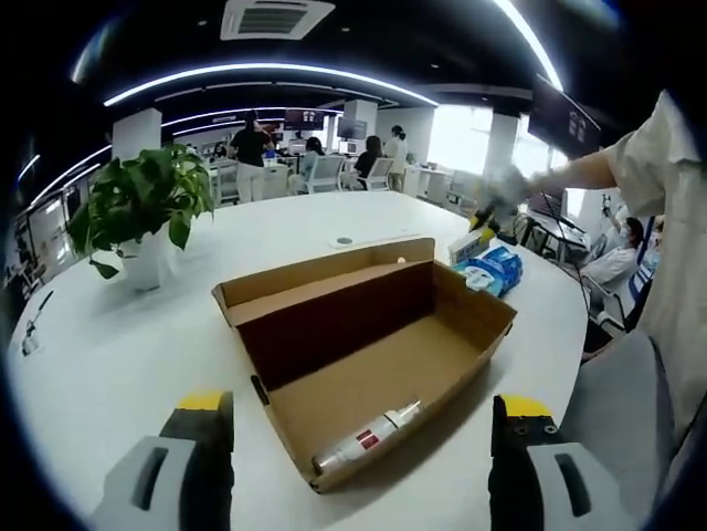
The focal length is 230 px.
Between the box seen at (365, 349) and pixel (509, 211), the one closer to the camera is the box seen at (365, 349).
Between the tube seen at (365, 438) and pixel (253, 238), the one closer to the camera is the tube seen at (365, 438).
Between pixel (376, 131) and pixel (483, 258), the one closer to the camera is pixel (483, 258).
Between pixel (502, 196) and pixel (182, 386), the one closer to the camera is pixel (182, 386).
From where the picture was taken, pixel (525, 279) is about 21.1 in away.
distance from the tube seen at (365, 438) to the box seen at (365, 349) is roughly 5.4 in
